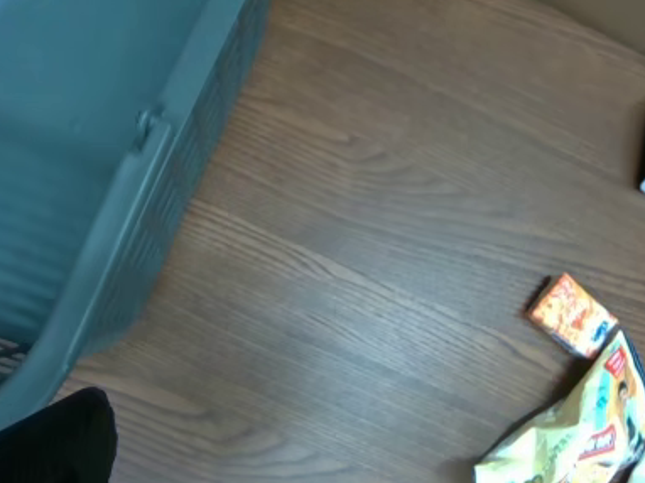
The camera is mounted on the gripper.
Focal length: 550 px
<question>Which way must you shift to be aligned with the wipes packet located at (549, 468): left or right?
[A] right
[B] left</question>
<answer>[A] right</answer>
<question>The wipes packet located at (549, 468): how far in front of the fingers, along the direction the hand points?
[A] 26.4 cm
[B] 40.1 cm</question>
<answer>[A] 26.4 cm</answer>
